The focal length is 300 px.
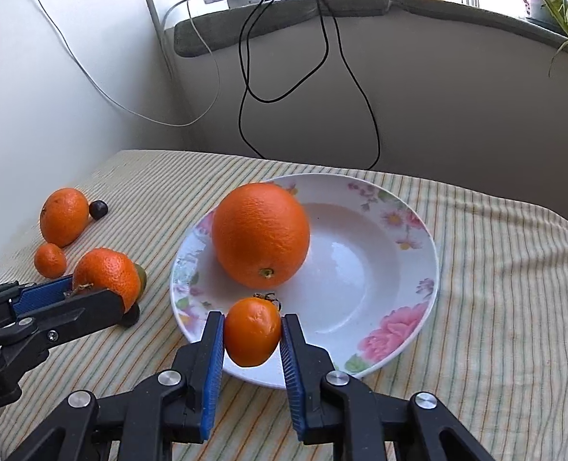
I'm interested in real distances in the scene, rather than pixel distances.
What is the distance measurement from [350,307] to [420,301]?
48 mm

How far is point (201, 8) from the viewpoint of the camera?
18.91 inches

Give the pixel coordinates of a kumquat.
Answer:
[252, 332]

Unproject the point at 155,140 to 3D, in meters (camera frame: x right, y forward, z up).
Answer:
(-0.268, 0.565, 0.196)

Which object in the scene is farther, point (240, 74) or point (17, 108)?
point (240, 74)

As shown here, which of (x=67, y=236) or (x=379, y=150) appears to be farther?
(x=379, y=150)

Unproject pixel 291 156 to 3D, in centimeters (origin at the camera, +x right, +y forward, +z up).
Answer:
(1.6, 57.4, 14.6)

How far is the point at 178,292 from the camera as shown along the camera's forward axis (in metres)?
0.178

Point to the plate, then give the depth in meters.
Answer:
(415, 290), 0.161 meters

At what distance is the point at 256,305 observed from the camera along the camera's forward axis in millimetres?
113

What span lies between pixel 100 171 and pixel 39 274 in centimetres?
22.8

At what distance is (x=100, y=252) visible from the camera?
0.128 metres

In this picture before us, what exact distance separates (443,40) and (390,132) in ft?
0.619

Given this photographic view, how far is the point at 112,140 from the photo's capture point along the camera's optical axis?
0.469 meters

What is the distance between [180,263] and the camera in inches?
7.73

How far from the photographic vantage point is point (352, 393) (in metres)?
0.071

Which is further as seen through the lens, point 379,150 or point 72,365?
point 379,150

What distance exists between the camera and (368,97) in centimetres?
43.3

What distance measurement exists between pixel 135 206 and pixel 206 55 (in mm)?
351
